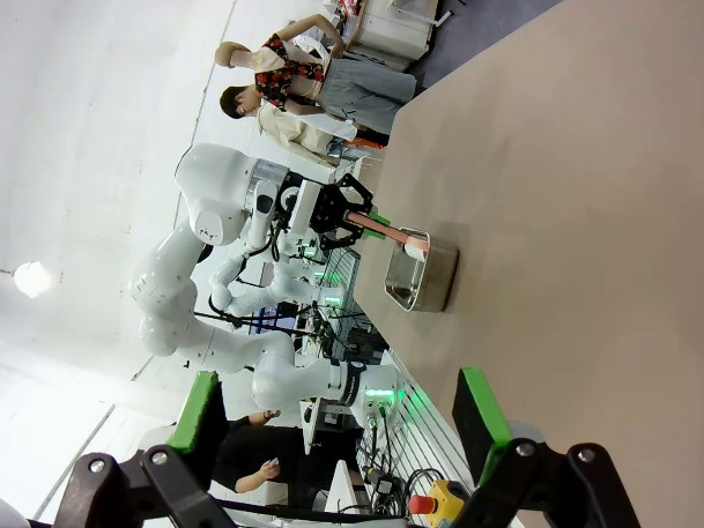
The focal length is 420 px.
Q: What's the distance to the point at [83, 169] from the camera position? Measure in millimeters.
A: Looks like 3968 mm.
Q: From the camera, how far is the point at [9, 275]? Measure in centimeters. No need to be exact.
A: About 378 cm from the camera.
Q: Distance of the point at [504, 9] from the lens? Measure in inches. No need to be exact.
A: The point at [504, 9] sits about 109 in away.
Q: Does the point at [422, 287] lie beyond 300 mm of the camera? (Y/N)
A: Y.
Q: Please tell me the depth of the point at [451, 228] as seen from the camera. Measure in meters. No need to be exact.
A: Roughly 0.68 m.
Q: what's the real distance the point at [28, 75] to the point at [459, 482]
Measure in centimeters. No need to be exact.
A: Somewhere around 544 cm.
